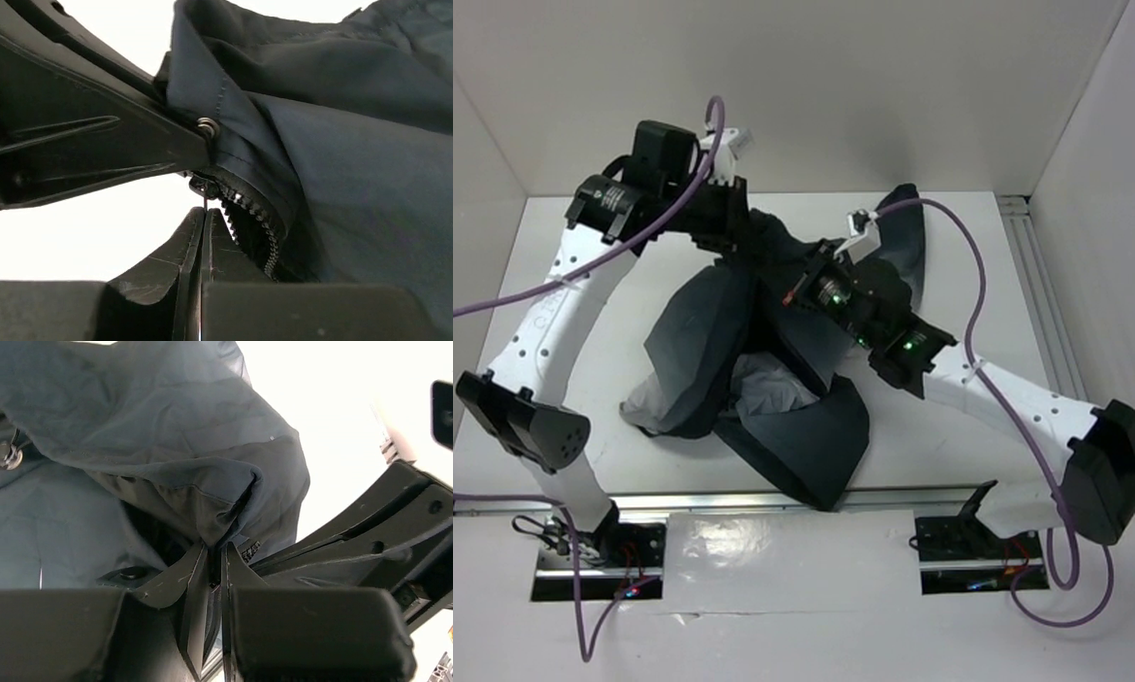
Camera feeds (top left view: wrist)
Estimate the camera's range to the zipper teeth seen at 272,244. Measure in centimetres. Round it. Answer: Roughly 15 cm.
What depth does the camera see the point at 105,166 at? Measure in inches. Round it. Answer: Roughly 6 in.
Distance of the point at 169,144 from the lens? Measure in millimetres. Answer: Roughly 141 mm.
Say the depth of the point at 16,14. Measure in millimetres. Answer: Roughly 128 mm.
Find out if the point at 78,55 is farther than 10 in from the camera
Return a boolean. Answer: False
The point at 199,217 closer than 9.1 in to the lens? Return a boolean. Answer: True
